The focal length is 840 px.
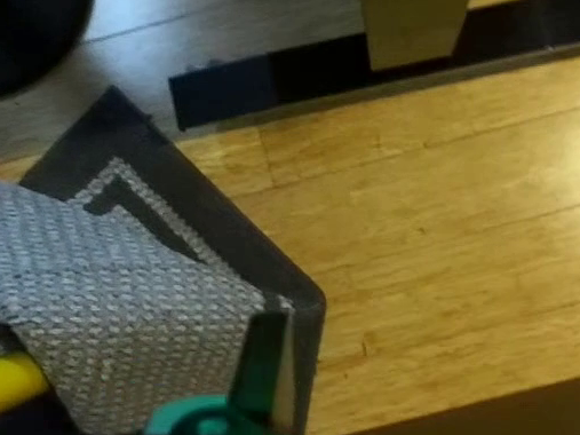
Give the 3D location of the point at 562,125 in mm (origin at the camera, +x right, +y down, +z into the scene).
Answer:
(393, -133, 1187)

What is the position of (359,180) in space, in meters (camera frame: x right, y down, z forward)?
(0.103, -0.054, 1.225)

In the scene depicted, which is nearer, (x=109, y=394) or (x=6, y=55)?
(x=109, y=394)

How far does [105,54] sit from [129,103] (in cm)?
8.1

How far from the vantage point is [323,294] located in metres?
1.23

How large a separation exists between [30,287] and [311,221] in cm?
40.4

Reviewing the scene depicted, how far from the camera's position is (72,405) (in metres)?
1.05

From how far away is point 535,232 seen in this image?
1.19 meters

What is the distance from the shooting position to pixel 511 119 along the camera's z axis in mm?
1197

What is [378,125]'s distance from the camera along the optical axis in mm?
1221

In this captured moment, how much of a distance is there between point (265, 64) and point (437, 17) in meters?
0.33

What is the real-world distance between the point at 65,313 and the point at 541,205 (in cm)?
66.4

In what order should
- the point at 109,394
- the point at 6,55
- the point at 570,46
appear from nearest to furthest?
the point at 109,394, the point at 570,46, the point at 6,55

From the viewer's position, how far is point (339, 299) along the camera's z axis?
1225 millimetres

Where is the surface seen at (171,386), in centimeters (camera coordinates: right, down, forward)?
(-15.5, 22.3, 111.5)

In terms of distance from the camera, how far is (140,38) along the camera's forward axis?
126.8 cm

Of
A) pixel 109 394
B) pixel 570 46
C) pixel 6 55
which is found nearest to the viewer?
pixel 109 394

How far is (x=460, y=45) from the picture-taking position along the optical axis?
3.925ft

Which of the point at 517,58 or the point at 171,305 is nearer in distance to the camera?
the point at 171,305

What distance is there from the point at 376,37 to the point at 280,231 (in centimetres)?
35.0

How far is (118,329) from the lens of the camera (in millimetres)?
1044

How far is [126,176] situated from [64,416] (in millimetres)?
352
